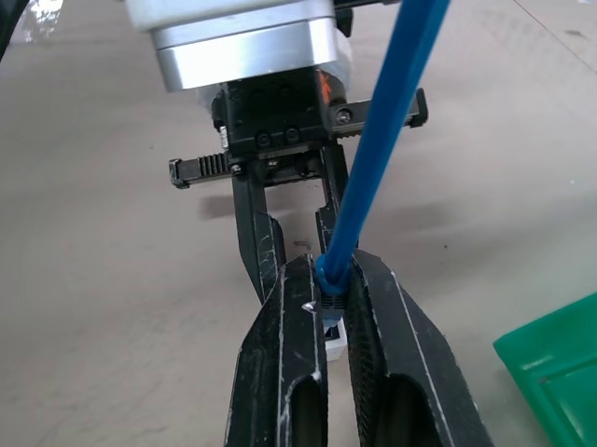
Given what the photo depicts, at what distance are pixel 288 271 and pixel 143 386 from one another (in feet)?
0.310

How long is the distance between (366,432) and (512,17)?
29.4cm

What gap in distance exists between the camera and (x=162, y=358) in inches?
5.58

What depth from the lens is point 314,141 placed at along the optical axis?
0.129m

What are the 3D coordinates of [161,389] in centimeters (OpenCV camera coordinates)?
(-4.9, 6.2, 13.6)

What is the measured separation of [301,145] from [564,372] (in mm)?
110

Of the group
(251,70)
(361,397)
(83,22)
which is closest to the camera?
(361,397)

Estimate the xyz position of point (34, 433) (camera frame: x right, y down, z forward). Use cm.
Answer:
(-9.2, 7.5, 12.9)

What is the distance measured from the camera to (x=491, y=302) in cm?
14.7

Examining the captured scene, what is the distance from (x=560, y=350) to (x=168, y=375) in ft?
0.437

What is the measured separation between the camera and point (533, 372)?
4.50 inches

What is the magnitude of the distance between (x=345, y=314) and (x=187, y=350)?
8.4 centimetres

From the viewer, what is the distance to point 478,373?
13.3 cm

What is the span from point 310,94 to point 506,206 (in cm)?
11.0

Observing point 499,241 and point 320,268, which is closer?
point 320,268

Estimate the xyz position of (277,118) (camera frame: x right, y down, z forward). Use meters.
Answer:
(-0.006, -0.036, 0.126)

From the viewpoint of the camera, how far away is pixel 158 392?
135 mm

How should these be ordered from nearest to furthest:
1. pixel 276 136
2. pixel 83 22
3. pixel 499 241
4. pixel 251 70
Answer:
pixel 251 70 < pixel 276 136 < pixel 499 241 < pixel 83 22

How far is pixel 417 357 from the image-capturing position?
0.200 feet

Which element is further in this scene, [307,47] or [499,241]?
[499,241]

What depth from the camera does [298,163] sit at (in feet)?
0.484

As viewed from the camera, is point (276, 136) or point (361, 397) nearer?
point (361, 397)

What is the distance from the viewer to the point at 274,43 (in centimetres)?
8.7
